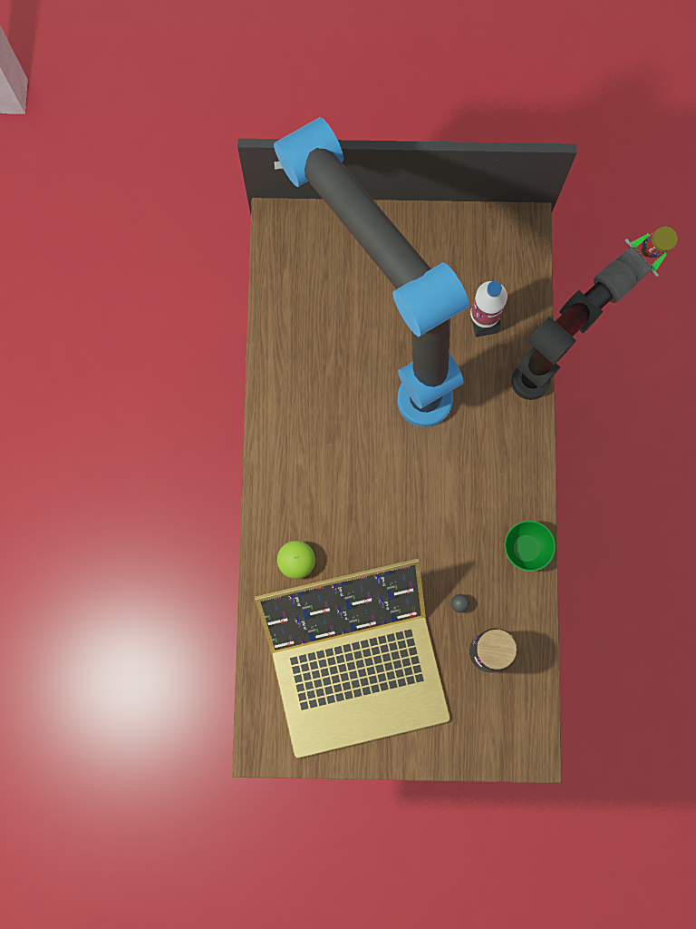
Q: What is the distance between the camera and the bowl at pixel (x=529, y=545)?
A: 8.5 feet
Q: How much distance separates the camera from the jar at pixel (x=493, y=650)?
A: 7.9 feet
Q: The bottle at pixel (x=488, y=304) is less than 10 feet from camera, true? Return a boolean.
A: True
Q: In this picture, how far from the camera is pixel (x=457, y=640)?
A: 8.4 feet
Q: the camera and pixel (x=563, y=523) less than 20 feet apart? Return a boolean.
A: True
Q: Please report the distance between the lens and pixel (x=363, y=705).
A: 8.2 feet
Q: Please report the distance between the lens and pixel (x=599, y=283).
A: 8.4 feet
